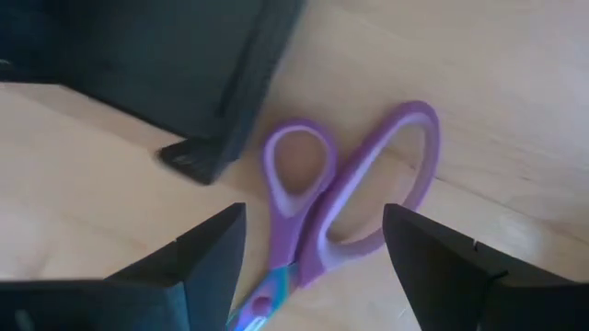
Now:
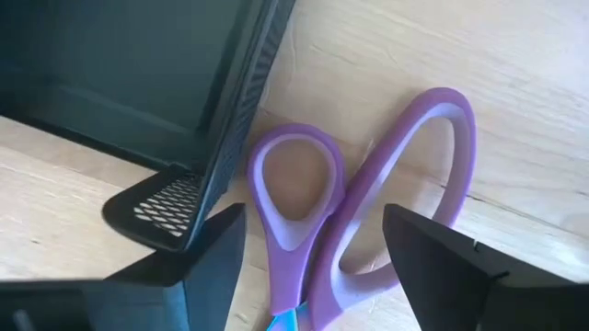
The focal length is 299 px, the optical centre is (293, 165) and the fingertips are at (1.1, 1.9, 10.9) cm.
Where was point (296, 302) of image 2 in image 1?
[290, 259]
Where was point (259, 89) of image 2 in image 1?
[268, 87]
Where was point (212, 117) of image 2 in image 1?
[228, 103]
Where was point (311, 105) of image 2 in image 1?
[311, 104]
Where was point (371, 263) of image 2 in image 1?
[354, 235]
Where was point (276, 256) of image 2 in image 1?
[276, 222]
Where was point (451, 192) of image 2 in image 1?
[421, 179]
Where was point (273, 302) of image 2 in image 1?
[271, 255]
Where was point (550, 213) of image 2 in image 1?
[499, 194]
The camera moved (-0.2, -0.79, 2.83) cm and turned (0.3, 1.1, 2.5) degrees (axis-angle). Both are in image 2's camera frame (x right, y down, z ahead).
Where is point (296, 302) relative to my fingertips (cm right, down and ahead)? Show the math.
In image 1: (290, 259)
Lens distortion: small
Corrected for the turn = (290, 259) rotated by (-0.3, -1.1, -2.5) degrees = (288, 261)
Parallax in y = 261 - 302 = -41 px
Pixels from centre = 261 - 165 = 96 px
Depth = (focal length * move down - pixels from centre * move ahead) / parallax = (299 * (-0.79) - 96 * 2.83) / (-41) = (-236.21 - 271.68) / (-41) = -507.89 / (-41) = 12.4 cm
Right of the camera = (x - centre x) * depth / focal length = (296 - 293) * 12.4 / 299 = 0.1 cm
Down from the camera = (y - centre y) * depth / focal length = (302 - 165) * 12.4 / 299 = 5.7 cm
Offset = (right, down, depth) - fingertips = (0.1, 5.7, 12.4) - (1.1, 1.9, 10.9) = (-1.0, 3.8, 1.5) cm
Would the fingertips close on that exact spot? no
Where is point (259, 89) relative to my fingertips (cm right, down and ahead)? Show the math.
In image 1: (268, 87)
Lens distortion: small
Corrected for the turn = (268, 87) rotated by (-0.3, -1.1, -2.5) degrees = (259, 90)
Parallax in y = 90 - 89 = 1 px, too small to triangulate
Depth ≈ 9.3 cm
Right of the camera = (x - centre x) * depth / focal length = (259 - 293) * 9.3 / 299 = -1.1 cm
Down from the camera = (y - centre y) * depth / focal length = (89 - 165) * 9.3 / 299 = -2.4 cm
Offset = (right, down, depth) - fingertips = (-1.1, -2.4, 9.3) - (1.1, 1.9, 10.9) = (-2.2, -4.3, -1.6) cm
Would the fingertips close on that exact spot? no
